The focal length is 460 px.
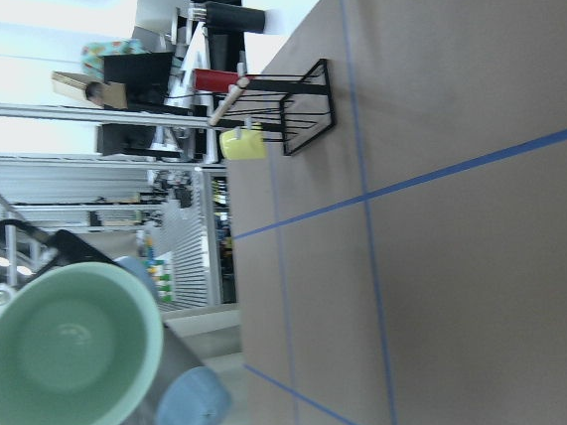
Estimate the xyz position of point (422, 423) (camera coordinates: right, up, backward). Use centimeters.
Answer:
(19.7, -29.9, -65.1)

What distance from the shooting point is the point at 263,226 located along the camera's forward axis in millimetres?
1230

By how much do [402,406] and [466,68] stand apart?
490 millimetres

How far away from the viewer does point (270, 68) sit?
113.6 cm

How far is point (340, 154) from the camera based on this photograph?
837mm

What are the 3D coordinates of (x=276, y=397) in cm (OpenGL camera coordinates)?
(-1.8, -47.7, -118.2)

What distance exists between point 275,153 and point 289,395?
588mm

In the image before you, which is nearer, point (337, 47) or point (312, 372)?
point (337, 47)

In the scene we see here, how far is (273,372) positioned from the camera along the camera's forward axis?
119.4 centimetres

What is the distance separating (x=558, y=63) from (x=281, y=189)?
2.342 feet

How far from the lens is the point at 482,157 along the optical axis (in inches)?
21.07

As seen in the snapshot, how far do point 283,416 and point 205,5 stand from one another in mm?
1193

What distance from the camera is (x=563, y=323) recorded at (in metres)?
0.450

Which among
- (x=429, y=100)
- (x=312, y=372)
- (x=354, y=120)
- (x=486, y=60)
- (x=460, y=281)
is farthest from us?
(x=312, y=372)

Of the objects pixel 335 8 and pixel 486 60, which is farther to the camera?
pixel 335 8

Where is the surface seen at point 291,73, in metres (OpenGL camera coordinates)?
(0.018, 0.310, -1.023)

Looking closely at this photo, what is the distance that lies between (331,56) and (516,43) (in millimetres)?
416

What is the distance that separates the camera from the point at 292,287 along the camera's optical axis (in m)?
1.066

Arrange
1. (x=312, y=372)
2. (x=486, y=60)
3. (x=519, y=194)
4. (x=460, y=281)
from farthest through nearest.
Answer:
(x=312, y=372), (x=460, y=281), (x=486, y=60), (x=519, y=194)

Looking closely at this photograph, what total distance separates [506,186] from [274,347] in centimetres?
82.7

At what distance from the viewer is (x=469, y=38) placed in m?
0.546

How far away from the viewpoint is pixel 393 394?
0.714 meters

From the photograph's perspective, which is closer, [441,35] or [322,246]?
[441,35]
